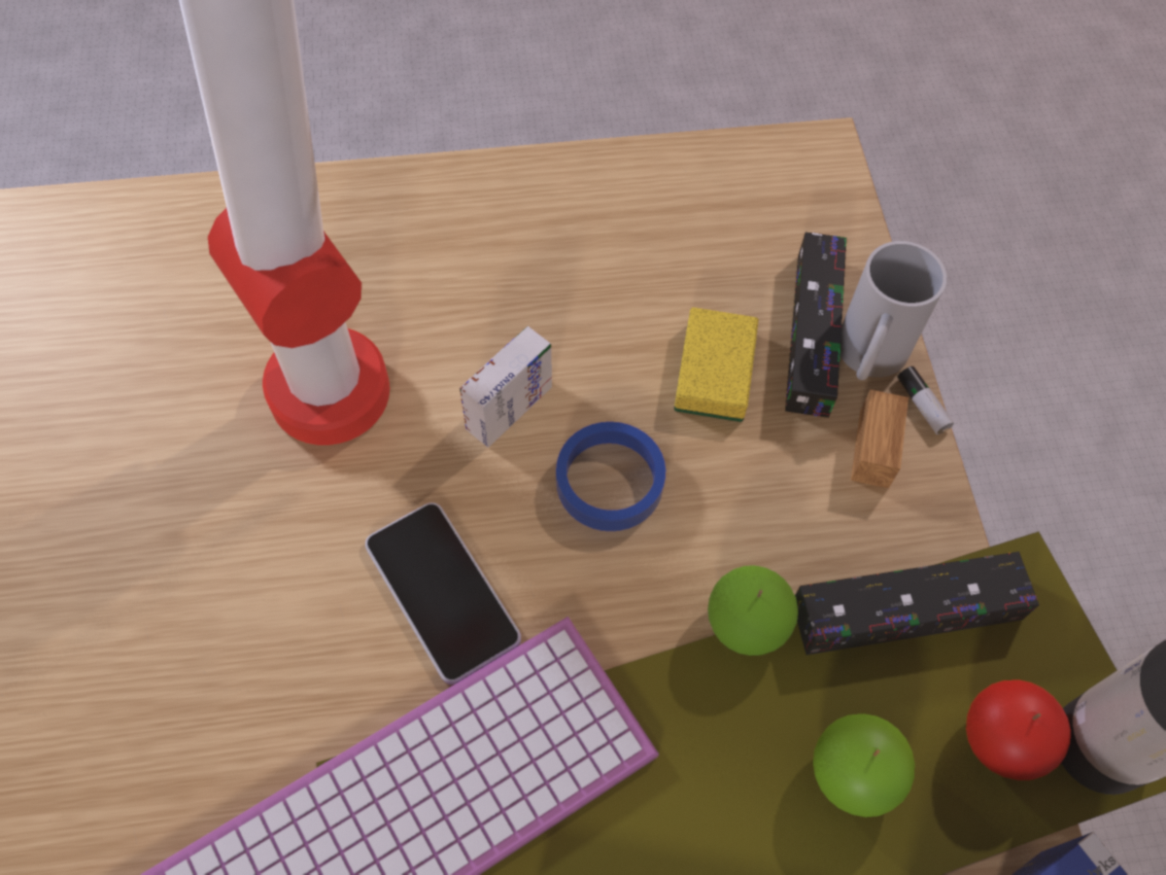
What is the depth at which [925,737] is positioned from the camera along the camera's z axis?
876 mm

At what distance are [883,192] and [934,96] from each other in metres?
0.280

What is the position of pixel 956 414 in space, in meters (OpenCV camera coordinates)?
(0.626, -0.038, 1.877)

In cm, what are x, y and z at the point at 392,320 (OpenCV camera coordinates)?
(-18.0, -11.0, 105.4)

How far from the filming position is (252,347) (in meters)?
1.037

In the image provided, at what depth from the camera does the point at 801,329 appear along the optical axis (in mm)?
1010

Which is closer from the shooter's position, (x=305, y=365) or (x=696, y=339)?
(x=305, y=365)

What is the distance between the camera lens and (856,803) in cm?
80.4

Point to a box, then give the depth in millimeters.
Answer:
(913,603), 889 millimeters

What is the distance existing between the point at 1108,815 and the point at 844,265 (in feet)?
3.286

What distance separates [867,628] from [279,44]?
0.595 m

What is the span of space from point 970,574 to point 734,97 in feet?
4.994

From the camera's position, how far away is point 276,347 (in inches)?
35.51

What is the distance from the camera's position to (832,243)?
41.57 inches

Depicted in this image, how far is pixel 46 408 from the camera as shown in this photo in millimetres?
1003

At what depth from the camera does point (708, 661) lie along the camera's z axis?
0.902 metres

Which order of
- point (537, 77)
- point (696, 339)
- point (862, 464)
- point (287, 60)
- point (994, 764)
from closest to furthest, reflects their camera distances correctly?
point (287, 60), point (994, 764), point (862, 464), point (696, 339), point (537, 77)

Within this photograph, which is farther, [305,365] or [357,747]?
[305,365]
